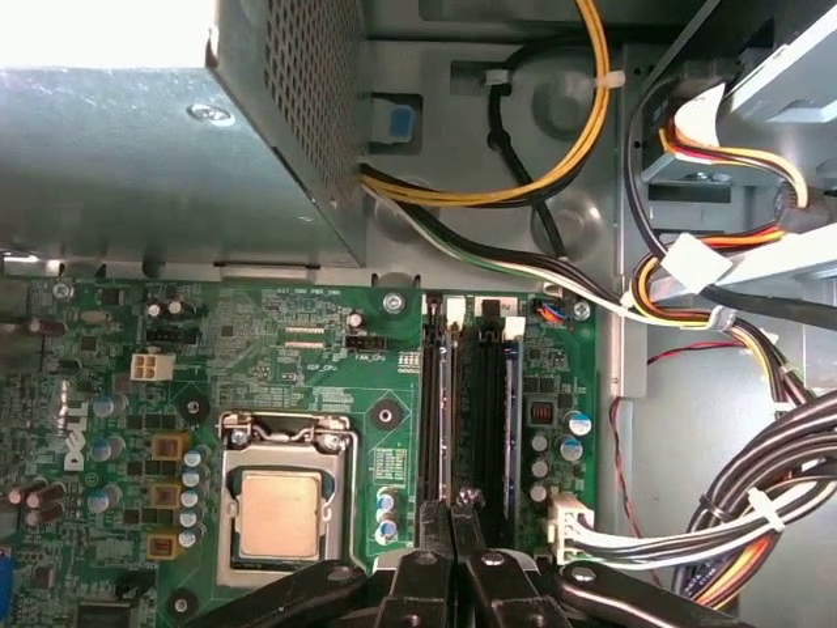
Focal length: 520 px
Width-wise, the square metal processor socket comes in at 30 mm.
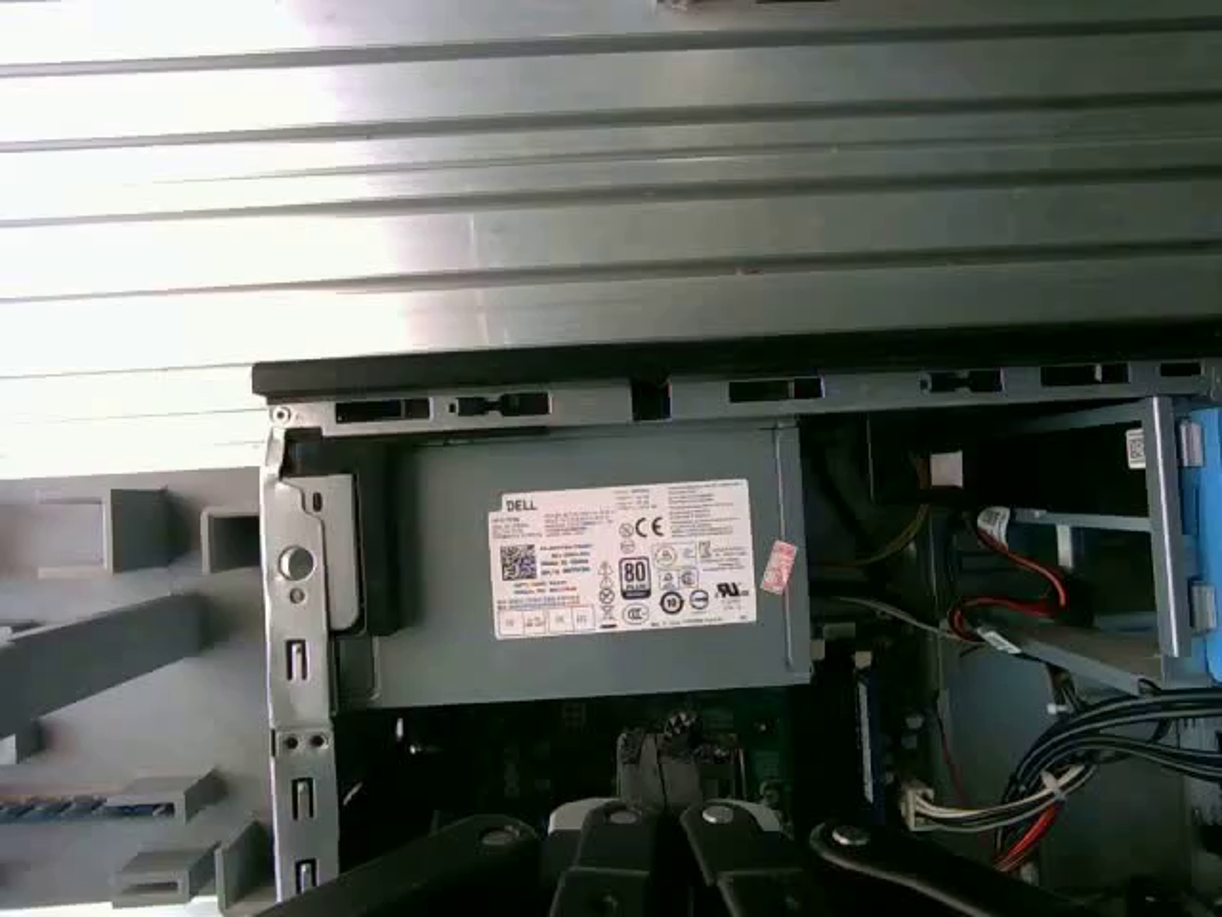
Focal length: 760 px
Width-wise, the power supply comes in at 79 mm.
